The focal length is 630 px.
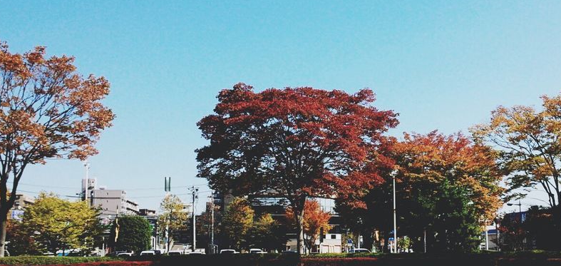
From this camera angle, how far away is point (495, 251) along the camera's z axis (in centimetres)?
3600

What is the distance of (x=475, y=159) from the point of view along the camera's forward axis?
1389 inches

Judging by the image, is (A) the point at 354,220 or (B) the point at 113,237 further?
(B) the point at 113,237

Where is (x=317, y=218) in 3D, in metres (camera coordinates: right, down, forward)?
(4.15, 9.43, 70.08)

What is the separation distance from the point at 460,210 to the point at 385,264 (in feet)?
26.2

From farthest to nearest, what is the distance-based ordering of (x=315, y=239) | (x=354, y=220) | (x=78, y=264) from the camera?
(x=315, y=239), (x=354, y=220), (x=78, y=264)

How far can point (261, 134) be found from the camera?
30.4 m

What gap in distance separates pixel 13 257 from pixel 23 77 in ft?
26.0

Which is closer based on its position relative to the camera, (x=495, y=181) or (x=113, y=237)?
(x=495, y=181)

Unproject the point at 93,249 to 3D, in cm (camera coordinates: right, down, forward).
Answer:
(-2021, 1271, 7193)

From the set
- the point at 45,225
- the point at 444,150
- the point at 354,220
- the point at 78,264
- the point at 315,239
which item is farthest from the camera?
the point at 315,239

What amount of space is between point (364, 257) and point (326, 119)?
29.6 ft

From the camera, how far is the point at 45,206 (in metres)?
59.0

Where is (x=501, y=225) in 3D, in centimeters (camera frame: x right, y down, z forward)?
(1770, 745, 4952)

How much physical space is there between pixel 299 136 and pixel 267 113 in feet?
6.08

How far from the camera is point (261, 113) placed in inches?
1184

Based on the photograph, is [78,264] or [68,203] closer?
[78,264]

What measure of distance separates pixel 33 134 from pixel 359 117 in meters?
15.0

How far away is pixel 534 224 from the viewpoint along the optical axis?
5207 centimetres

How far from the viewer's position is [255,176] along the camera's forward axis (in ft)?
104

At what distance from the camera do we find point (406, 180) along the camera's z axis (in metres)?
39.9

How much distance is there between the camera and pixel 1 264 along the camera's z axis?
27955mm

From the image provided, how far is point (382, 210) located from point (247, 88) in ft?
50.5
